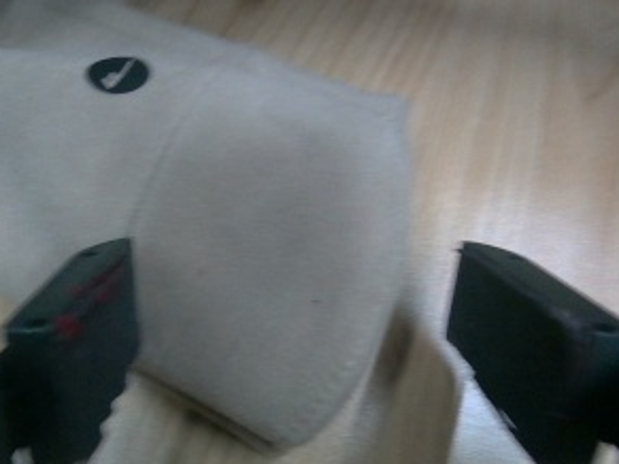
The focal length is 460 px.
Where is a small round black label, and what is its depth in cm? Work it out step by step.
Location: (118, 75)
Edge pixels: (88, 75), (147, 75)
Size in the image = 147 - 88 = 59 px
Real size: about 1.3 cm
Depth = focal length * real size / size in the image = 460 * 1.3 / 59 = 10.1 cm
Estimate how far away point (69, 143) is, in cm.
9.6
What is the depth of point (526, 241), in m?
0.118
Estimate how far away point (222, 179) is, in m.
0.092
